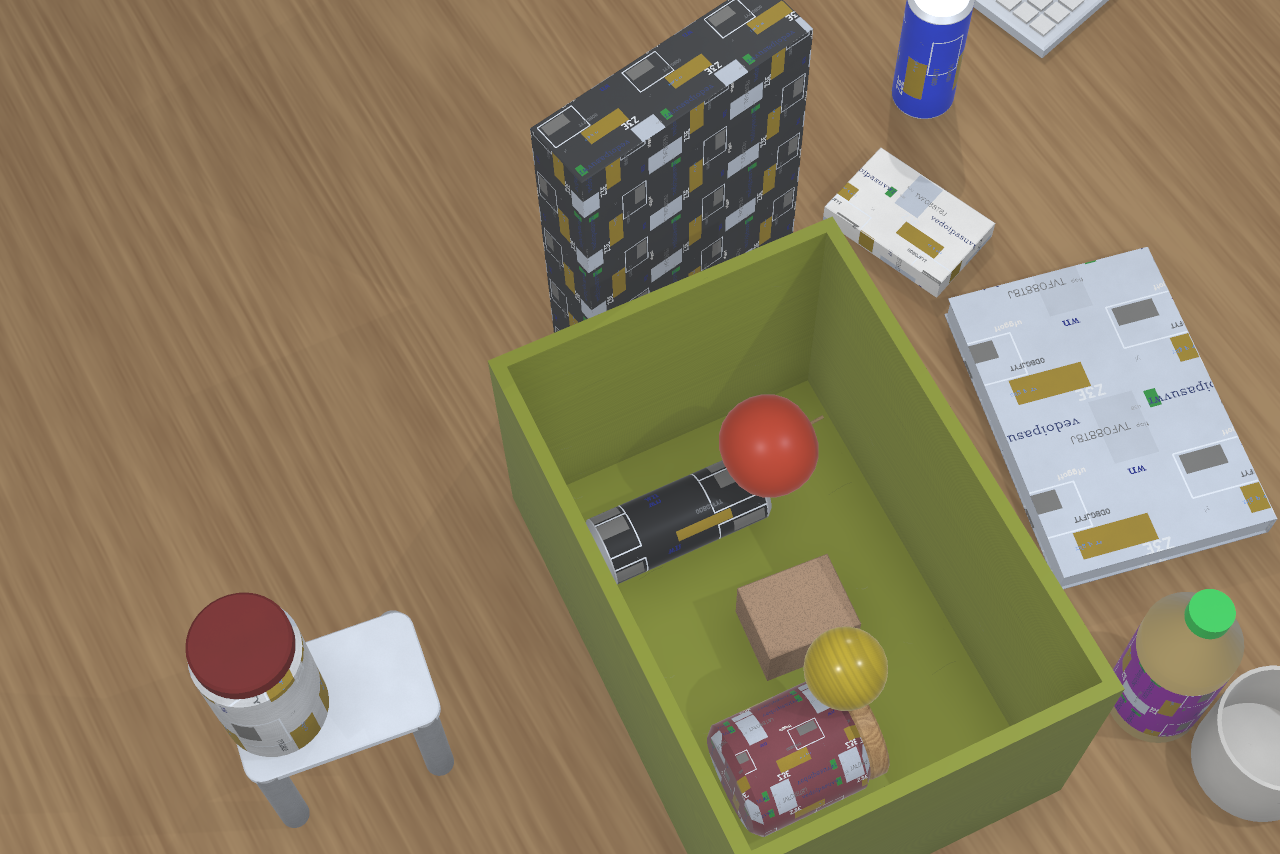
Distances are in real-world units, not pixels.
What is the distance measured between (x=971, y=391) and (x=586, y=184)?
0.406 m

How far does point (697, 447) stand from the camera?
4.907 ft

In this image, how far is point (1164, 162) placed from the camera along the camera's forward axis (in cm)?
161.0

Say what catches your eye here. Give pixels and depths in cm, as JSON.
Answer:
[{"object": "ball", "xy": [845, 668], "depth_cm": 127.4}, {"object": "jar", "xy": [257, 674], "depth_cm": 116.7}]

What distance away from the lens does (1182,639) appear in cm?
126.5

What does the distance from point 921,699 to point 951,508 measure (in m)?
0.167

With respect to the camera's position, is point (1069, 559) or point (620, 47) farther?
point (620, 47)

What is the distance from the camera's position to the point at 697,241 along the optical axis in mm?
1448

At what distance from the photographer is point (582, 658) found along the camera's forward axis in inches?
56.03

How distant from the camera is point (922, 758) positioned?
4.532 ft

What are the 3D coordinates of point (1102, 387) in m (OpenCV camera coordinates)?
(0.357, -0.031, 1.488)

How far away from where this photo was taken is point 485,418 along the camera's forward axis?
1514mm

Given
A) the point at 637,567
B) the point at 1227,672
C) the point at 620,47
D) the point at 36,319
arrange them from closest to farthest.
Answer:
the point at 1227,672
the point at 637,567
the point at 36,319
the point at 620,47

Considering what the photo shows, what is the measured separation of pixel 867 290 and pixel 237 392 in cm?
52.7

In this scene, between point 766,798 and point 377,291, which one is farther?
point 377,291

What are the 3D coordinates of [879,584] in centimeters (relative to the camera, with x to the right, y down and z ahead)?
(17.9, 11.8, 144.2)

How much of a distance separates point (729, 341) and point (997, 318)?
9.70 inches

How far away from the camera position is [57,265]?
1584mm
